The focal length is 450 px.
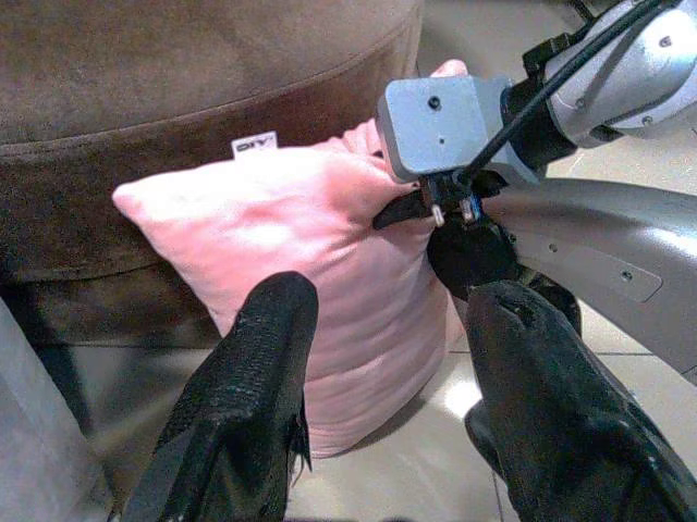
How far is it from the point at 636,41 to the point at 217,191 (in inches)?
9.45

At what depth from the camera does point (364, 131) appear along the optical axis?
32.3 centimetres

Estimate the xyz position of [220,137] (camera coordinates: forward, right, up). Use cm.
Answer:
(33.6, -10.0, 9.4)

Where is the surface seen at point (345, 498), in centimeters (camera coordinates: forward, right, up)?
(49.4, -0.8, -26.6)

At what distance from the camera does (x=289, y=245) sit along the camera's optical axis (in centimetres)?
30.9

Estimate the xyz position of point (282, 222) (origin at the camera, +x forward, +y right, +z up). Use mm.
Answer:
(303, -48, 27)

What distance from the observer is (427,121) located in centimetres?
22.2

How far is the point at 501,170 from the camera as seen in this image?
0.807ft

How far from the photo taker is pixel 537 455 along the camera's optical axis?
0.070 m

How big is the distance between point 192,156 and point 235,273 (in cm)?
9.8

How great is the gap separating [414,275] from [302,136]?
15.4 cm

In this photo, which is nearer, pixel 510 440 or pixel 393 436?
pixel 510 440

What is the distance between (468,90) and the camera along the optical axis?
0.230m

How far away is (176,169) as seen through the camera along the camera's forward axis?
34.1 centimetres

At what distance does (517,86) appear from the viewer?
0.781ft

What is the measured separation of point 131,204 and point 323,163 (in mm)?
141

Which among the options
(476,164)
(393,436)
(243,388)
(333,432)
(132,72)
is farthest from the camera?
(393,436)

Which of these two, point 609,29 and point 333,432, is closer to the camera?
point 609,29

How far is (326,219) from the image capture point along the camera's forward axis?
0.999ft

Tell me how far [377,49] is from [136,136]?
0.706ft

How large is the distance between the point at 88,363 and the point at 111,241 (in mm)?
271

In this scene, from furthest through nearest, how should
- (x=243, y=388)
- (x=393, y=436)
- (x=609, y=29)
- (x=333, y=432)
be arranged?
(x=393, y=436) → (x=333, y=432) → (x=609, y=29) → (x=243, y=388)

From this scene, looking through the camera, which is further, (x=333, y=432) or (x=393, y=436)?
(x=393, y=436)
